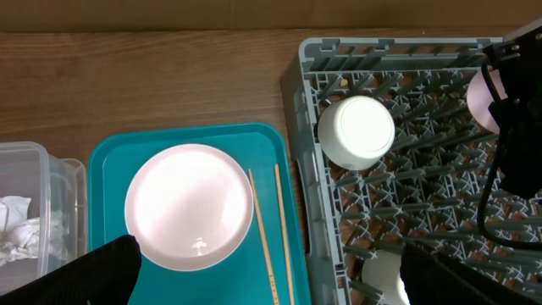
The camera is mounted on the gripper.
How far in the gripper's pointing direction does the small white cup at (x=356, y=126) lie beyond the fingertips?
306 mm
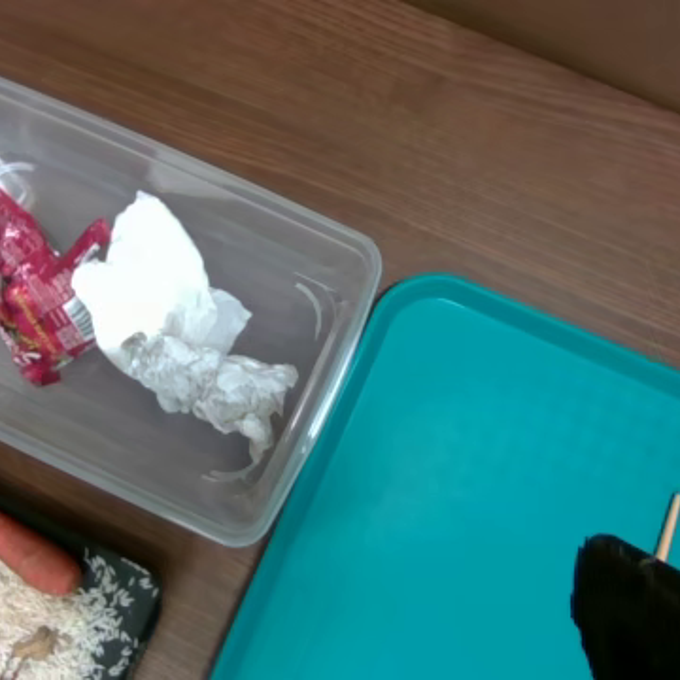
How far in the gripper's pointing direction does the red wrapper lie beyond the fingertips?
302 mm
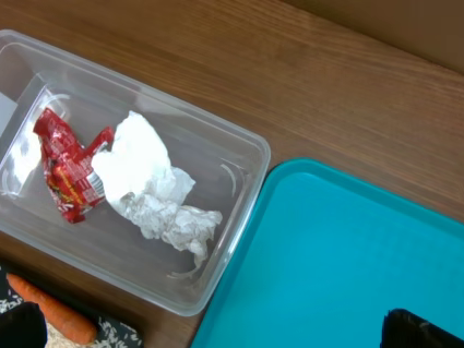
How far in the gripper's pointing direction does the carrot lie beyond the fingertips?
224 mm
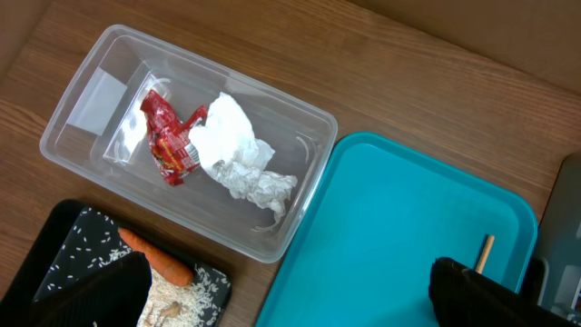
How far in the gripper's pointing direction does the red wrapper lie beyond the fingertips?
303 mm
